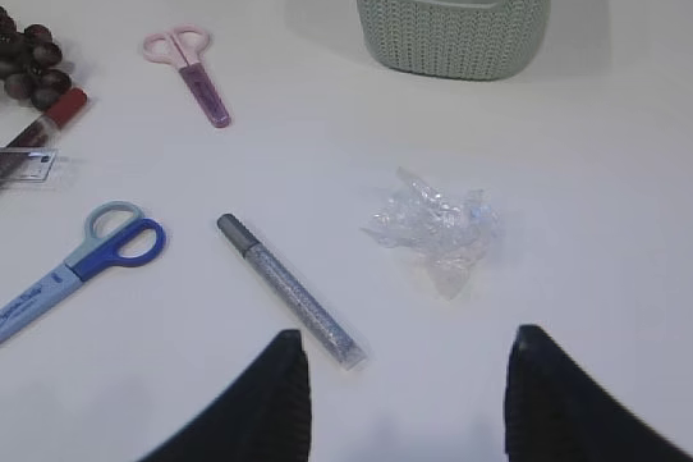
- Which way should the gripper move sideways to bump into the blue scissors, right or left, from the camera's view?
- Left
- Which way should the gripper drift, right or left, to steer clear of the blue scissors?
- Right
